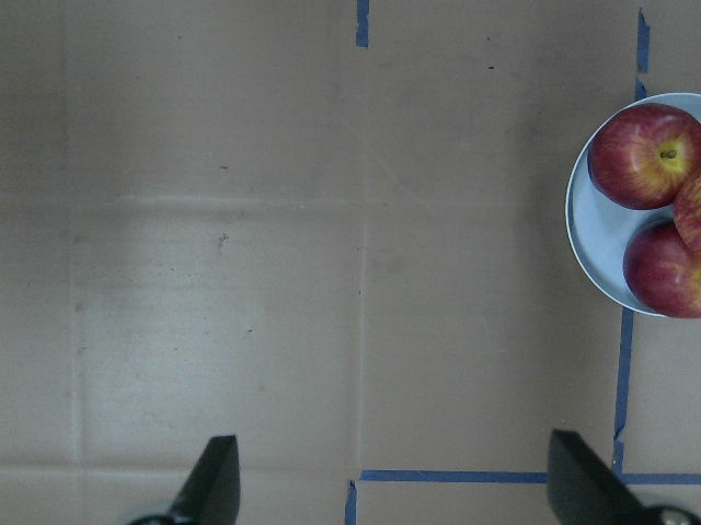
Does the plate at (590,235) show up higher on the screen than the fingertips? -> Yes.
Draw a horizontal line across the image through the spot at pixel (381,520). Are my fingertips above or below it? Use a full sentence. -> In the image, the fingertips are above the spot at pixel (381,520).
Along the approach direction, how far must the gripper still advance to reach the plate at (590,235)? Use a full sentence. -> Looking down the gripper's axis, the fingertips are behind the plate at (590,235) by 0.276 meters.
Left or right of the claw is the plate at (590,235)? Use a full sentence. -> The plate at (590,235) lies to the gripper's right.
